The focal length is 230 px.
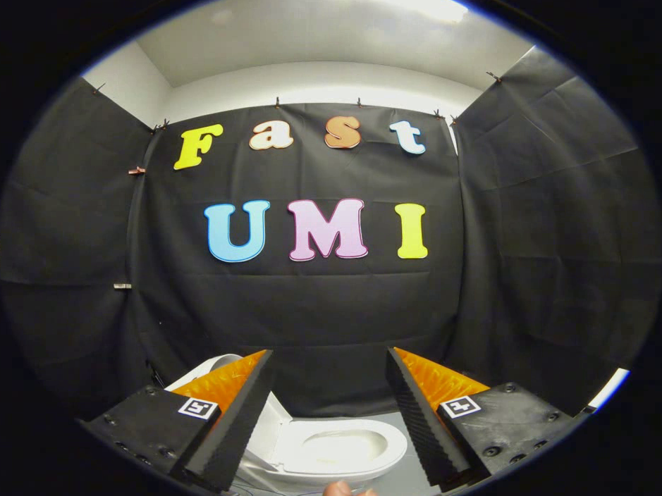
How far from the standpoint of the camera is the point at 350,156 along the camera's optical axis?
1078 mm

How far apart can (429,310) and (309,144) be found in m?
1.127

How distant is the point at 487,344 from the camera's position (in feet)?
2.787

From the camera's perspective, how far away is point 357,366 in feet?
3.137

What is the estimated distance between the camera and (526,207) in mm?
675

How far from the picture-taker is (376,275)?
1.012m

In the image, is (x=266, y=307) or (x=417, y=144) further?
(x=417, y=144)

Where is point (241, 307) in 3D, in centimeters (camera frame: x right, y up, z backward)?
(-39.2, -29.4, -92.4)

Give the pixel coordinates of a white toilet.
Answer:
(335, 447)

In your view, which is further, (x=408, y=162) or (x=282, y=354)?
(x=408, y=162)

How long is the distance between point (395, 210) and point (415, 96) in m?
1.049

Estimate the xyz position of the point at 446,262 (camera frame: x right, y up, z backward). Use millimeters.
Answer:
(587, -78, -1070)

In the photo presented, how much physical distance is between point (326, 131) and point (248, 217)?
2.144 feet

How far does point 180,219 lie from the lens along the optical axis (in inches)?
37.32

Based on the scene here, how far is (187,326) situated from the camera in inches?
35.48

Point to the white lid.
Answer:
(275,418)

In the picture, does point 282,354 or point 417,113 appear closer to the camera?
point 282,354

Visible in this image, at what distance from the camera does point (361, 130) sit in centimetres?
109.8

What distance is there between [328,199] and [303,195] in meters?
0.119
